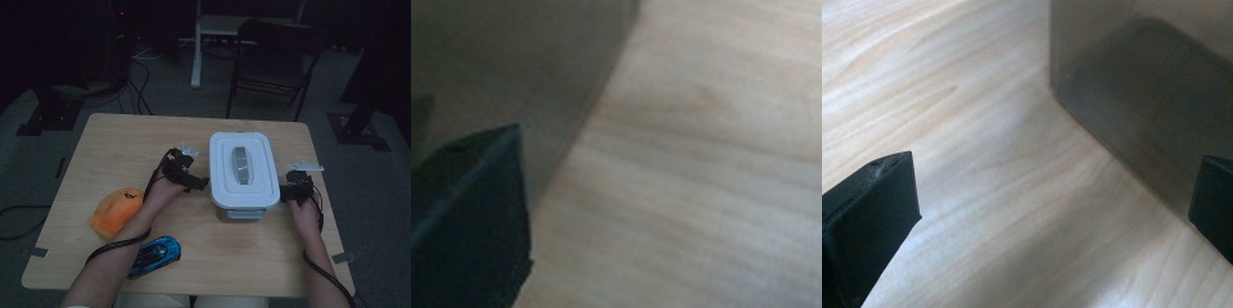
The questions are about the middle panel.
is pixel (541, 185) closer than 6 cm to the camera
no
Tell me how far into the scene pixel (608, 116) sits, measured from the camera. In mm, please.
~162 mm
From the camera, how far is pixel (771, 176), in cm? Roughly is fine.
~15 cm
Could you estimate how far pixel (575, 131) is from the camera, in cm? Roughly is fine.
~16 cm
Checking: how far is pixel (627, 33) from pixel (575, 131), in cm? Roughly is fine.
~3 cm
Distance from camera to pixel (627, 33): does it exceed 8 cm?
yes
